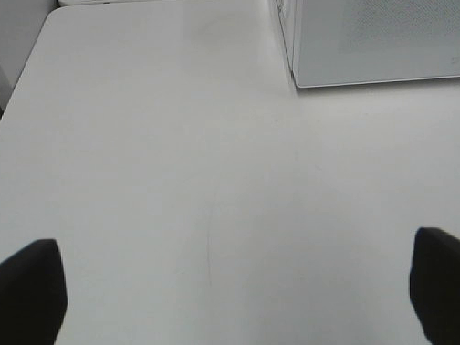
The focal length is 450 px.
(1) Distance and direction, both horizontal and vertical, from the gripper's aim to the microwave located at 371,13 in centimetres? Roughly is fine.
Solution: right by 14 centimeters / up by 4 centimeters
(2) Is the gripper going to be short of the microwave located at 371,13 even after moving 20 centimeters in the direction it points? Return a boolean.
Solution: true
